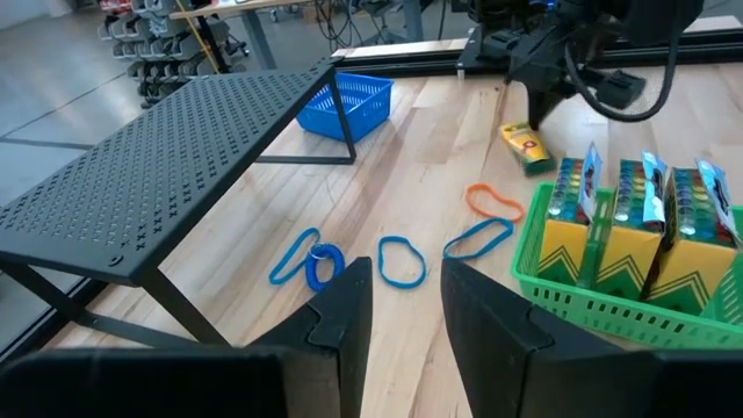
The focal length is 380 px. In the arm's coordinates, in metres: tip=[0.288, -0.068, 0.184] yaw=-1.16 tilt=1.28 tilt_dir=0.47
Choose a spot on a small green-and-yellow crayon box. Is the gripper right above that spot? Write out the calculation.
Small green-and-yellow crayon box: pixel (700, 243)
Spot straight below the gripper: below the picture
Error right in the picture ≈ 0.158 m
Error up in the picture ≈ 0.082 m
Picture right, in the arm's axes = (cos(yaw), sin(yaw)) = (cos(-1.16), sin(-1.16)) = (0.399, -0.917)
Picture up, in the arm's axes = (-sin(yaw), cos(yaw)) = (0.917, 0.399)
Move = error right · picture right + error up · picture up = 0.158 · (0.399, -0.917) + 0.082 · (0.917, 0.399) = (0.138, -0.112) m
New position = tip + move = (0.288, -0.068) + (0.138, -0.112) = (0.426, -0.180) m
Distance to move = √(0.138² + (-0.112)²) = 0.178 m
Lined up (within 0.02 m)? 0.178 ≥ 0.02, so no
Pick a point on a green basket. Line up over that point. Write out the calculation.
Green basket: pixel (658, 326)
Spot straight below the gripper: below the picture
Error right in the picture ≈ 0.146 m
Error up in the picture ≈ 0.072 m
Picture right, in the arm's axes = (cos(yaw), sin(yaw)) = (cos(-1.16), sin(-1.16)) = (0.399, -0.917)
Picture up, in the arm's axes = (-sin(yaw), cos(yaw)) = (0.917, 0.399)
Move = error right · picture right + error up · picture up = 0.146 · (0.399, -0.917) + 0.072 · (0.917, 0.399) = (0.124, -0.105) m
New position = tip + move = (0.288, -0.068) + (0.124, -0.105) = (0.412, -0.173) m
Distance to move = √(0.124² + (-0.105)²) = 0.162 m
Lined up to begin with (within 0.02 m)? 0.162 ≥ 0.02, so no
